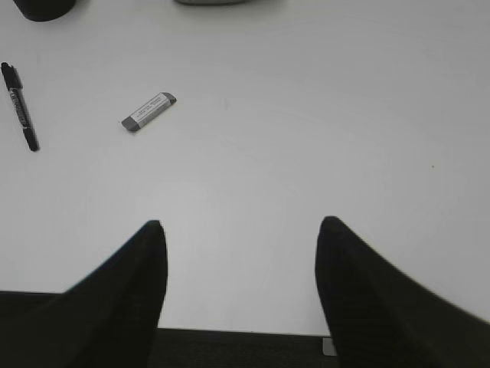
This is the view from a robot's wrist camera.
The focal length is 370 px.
Side offset from my fingertips to the small white-grey waste paper seen at <164, 100>? Use inches. No need to be exact. Reply in plain English. The left/right displacement of the small white-grey waste paper seen at <164, 100> relative to the tool tip is 3 inches to the left.
How much space is there between your fingertips and the black pen seen at <11, 77>? Use inches. No need to be exact. Reply in plain English. Straight-line range from the fingertips to the black pen seen at <11, 77>: 18 inches.
Along the line the hand is pointing, how far ahead of the fingertips does the small white-grey waste paper seen at <164, 100> lie? Use inches. No need to be exact. Reply in plain English. The fingertips would come level with the small white-grey waste paper seen at <164, 100> after a forward move of 12 inches.
